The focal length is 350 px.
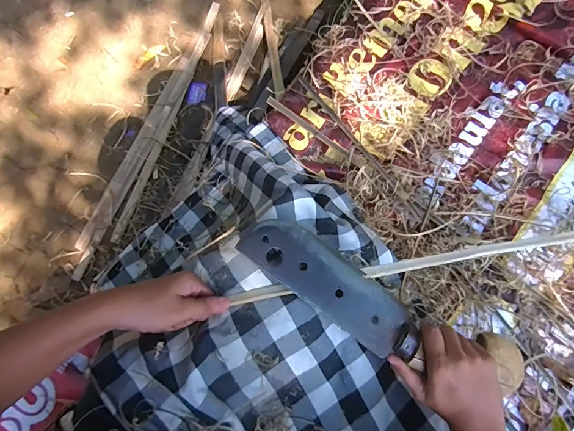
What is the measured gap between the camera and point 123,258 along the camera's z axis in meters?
0.659

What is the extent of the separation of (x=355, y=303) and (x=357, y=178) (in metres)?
0.264

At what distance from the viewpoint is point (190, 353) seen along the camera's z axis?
423 millimetres

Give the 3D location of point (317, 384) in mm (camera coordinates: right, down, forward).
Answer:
(42, 211, 440)

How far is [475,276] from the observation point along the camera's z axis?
555 millimetres

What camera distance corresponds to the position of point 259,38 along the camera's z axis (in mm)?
1180

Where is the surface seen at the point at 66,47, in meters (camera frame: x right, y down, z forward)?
(-0.771, -0.601, 1.313)

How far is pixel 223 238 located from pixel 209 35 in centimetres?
98.6

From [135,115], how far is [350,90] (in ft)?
2.735

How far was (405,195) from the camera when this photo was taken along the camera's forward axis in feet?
1.921

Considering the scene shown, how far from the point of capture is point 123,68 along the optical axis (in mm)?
1266

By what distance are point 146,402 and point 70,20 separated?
1.428 metres

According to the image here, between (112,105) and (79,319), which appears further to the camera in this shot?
(112,105)

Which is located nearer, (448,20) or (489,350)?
(489,350)

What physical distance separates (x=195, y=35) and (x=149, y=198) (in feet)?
1.914

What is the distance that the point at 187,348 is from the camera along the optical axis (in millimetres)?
426

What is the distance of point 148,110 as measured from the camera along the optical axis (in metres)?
1.211

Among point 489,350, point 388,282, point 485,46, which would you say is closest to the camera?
point 489,350

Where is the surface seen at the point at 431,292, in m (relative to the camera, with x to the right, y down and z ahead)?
(0.243, 0.128, 0.558)

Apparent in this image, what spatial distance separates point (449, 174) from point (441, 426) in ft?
1.305

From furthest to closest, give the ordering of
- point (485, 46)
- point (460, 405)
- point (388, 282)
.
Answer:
1. point (485, 46)
2. point (388, 282)
3. point (460, 405)

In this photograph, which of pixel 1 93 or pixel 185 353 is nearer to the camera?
pixel 185 353

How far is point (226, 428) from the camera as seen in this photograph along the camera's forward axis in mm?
392
